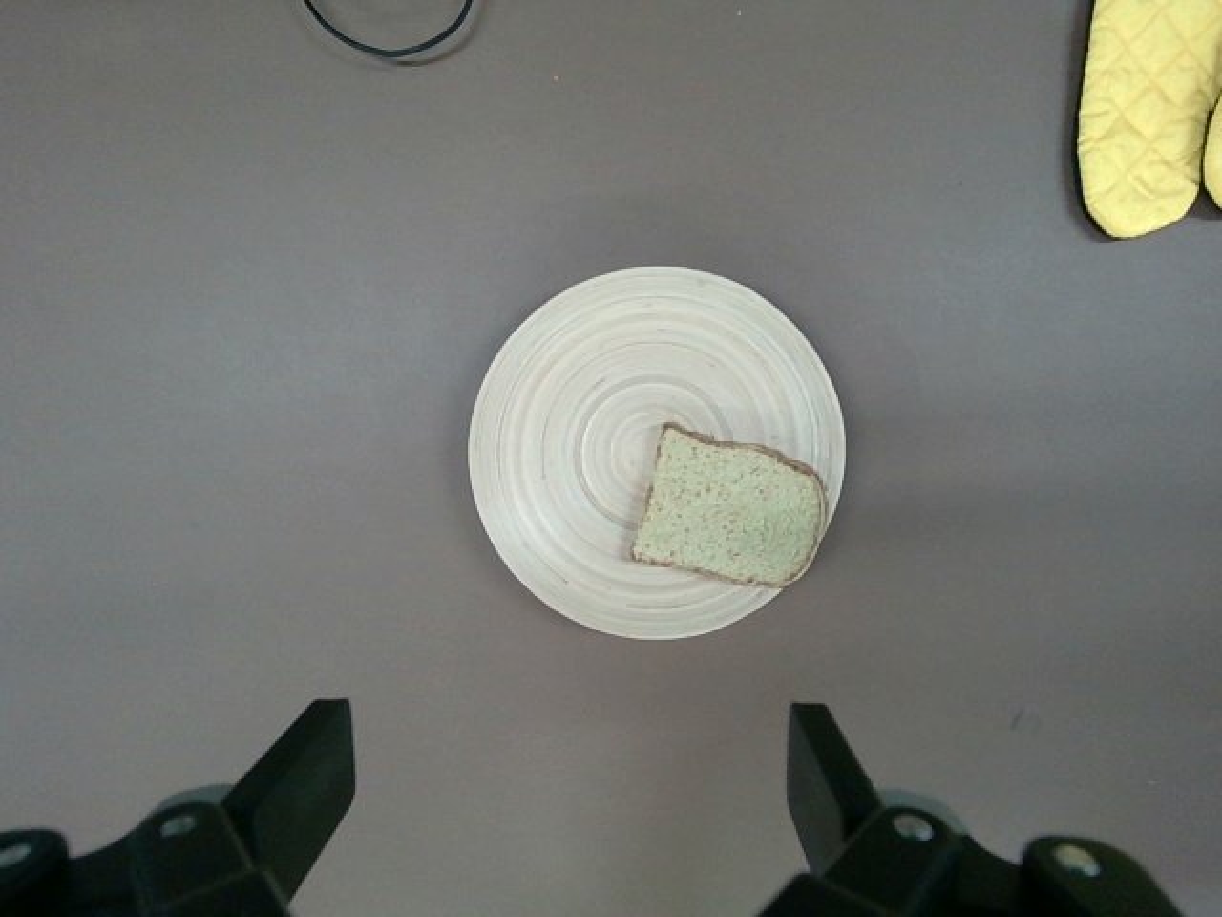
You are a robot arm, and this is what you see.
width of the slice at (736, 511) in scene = 14.1 cm.
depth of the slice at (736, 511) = 59.9 cm.
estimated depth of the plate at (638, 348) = 60.5 cm.
